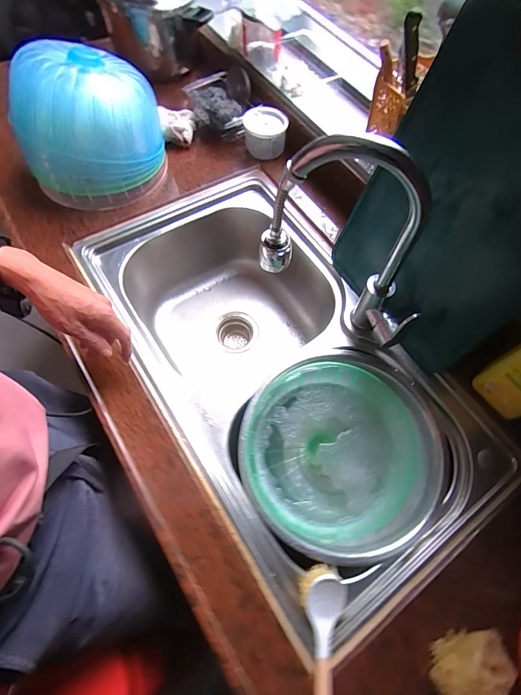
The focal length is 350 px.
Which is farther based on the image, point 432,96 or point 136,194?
point 136,194

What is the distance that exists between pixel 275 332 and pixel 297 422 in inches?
12.46

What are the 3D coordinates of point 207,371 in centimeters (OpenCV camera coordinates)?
(-12.2, 5.9, 84.6)

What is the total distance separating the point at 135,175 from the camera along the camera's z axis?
0.68 m

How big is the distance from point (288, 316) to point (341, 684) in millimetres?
649

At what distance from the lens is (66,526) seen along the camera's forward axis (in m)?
0.43

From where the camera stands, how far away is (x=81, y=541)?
45.4 centimetres

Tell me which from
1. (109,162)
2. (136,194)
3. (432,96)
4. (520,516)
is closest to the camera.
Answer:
(432,96)

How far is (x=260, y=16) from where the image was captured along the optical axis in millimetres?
682

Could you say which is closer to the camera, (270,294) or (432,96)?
(432,96)

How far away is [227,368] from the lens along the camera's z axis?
0.85m

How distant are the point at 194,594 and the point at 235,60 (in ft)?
3.36

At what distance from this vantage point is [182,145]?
30.38 inches

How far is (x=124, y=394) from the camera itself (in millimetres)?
541

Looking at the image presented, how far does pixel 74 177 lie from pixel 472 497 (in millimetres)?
837

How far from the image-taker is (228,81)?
82.2 centimetres

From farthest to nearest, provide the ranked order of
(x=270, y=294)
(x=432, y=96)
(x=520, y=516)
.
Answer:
(x=270, y=294) → (x=520, y=516) → (x=432, y=96)

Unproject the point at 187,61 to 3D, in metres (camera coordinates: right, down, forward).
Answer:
(-0.187, -0.751, 0.949)

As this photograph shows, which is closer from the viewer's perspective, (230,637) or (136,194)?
(230,637)

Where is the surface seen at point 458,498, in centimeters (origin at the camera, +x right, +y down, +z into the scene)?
(29.7, 22.5, 48.9)

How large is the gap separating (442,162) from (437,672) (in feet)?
2.04

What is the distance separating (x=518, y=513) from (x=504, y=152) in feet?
1.61

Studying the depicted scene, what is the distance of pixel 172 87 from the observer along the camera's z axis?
35.85 inches
